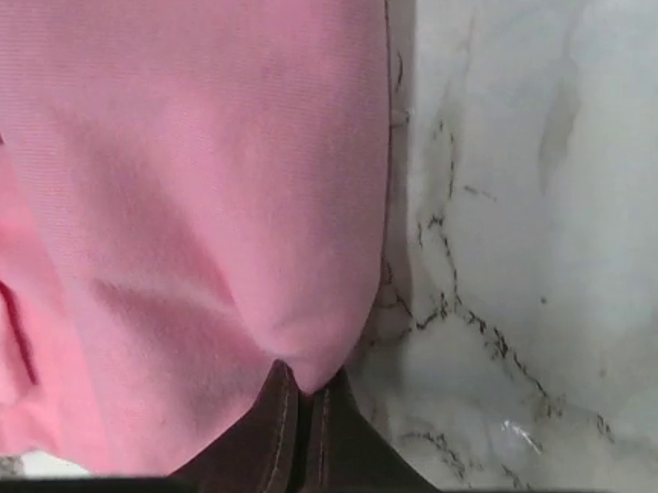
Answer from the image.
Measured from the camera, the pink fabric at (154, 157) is 146 mm away.
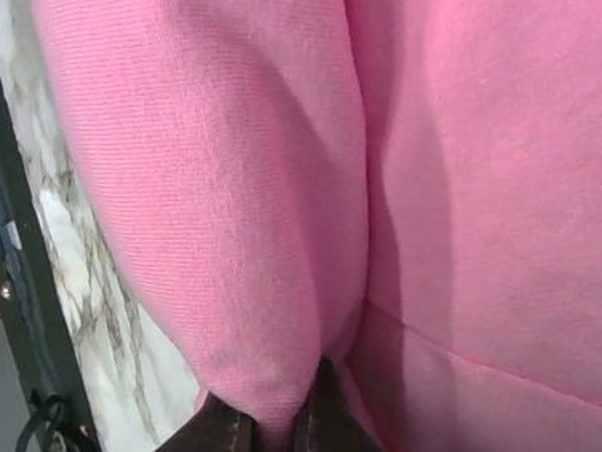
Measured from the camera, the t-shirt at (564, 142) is 99 mm away.
